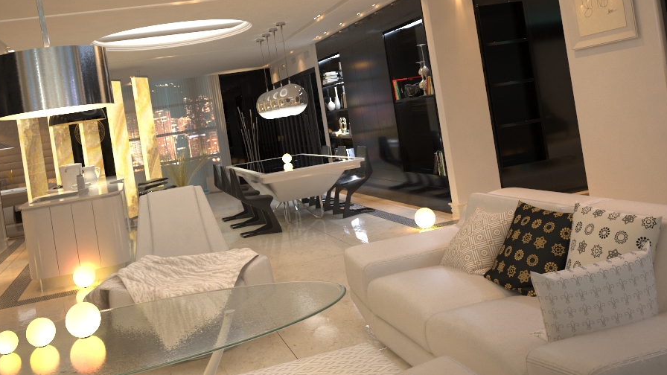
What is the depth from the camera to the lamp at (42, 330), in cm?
276.8
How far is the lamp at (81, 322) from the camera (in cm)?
281.0
